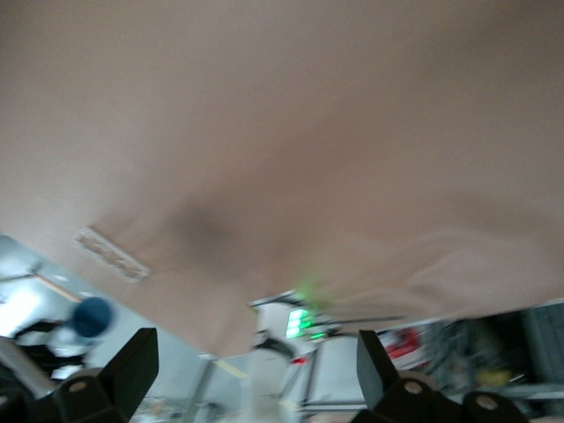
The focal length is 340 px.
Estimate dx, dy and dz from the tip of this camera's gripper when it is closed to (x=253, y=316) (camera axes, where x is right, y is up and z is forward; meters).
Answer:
(-0.094, -0.292, 0.990)

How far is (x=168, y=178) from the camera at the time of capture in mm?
782

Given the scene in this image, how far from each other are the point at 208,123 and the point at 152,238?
472mm

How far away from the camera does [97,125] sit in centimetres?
72.3

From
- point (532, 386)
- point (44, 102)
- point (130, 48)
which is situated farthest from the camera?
point (532, 386)

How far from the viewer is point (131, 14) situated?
53.6cm

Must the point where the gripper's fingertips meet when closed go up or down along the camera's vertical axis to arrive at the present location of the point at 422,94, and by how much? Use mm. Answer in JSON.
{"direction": "up", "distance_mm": 235}

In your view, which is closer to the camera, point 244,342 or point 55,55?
point 55,55

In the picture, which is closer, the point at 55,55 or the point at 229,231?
the point at 55,55

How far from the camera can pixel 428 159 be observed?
0.575m

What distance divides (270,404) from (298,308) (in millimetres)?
282

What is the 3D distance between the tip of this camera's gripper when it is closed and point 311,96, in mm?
464

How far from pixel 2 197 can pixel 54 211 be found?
7.34 inches

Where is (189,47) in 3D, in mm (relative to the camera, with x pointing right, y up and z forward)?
(-152, 268, 547)

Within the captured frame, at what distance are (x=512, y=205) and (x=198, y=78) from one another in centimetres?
58.9

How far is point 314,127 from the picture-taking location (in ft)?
1.936

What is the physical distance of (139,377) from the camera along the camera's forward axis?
0.135 meters

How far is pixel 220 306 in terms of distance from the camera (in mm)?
1165

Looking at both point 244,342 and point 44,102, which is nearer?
point 44,102

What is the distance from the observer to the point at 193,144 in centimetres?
69.1

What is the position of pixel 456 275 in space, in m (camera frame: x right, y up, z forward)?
(0.384, -0.139, 0.754)

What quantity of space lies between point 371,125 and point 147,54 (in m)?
0.397

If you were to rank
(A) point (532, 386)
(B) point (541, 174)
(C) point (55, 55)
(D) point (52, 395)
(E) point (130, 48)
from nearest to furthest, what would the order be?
(D) point (52, 395)
(B) point (541, 174)
(E) point (130, 48)
(C) point (55, 55)
(A) point (532, 386)

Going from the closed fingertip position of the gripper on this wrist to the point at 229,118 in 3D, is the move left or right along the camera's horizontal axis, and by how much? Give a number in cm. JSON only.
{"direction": "left", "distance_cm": 8.9}

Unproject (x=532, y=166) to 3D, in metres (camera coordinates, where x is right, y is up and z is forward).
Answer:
(0.394, 0.074, 0.535)

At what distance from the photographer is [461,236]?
673mm

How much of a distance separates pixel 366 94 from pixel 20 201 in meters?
1.069
